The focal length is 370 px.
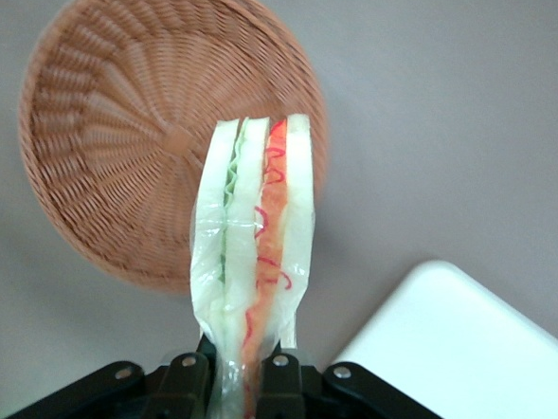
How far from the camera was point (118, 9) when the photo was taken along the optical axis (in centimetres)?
33.2

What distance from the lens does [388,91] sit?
36.7 cm

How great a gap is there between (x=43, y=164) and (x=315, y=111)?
0.272 m

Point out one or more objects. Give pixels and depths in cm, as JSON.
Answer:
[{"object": "sandwich", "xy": [253, 257], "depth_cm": 12.8}, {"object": "tray", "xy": [460, 352], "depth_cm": 41.3}, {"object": "emptied basket", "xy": [130, 153], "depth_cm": 38.3}]

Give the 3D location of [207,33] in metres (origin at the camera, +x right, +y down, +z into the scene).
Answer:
(-0.070, -0.170, 0.355)

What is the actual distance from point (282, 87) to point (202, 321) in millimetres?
269

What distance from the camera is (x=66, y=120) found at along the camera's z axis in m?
0.372

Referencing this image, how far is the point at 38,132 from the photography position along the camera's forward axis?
0.353 metres

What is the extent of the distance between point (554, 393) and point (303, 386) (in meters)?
0.458

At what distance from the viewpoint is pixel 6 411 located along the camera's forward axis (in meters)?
0.475

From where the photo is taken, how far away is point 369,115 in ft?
1.223

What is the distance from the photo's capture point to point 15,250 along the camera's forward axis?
0.429 m

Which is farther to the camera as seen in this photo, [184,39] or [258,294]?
[184,39]

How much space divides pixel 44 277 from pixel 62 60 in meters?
0.252

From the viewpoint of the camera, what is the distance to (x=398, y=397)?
0.098 metres

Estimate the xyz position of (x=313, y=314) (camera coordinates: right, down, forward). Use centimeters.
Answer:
(3.9, 12.0, 41.8)

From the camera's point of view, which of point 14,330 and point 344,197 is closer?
point 344,197

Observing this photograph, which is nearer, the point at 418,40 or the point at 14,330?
the point at 418,40
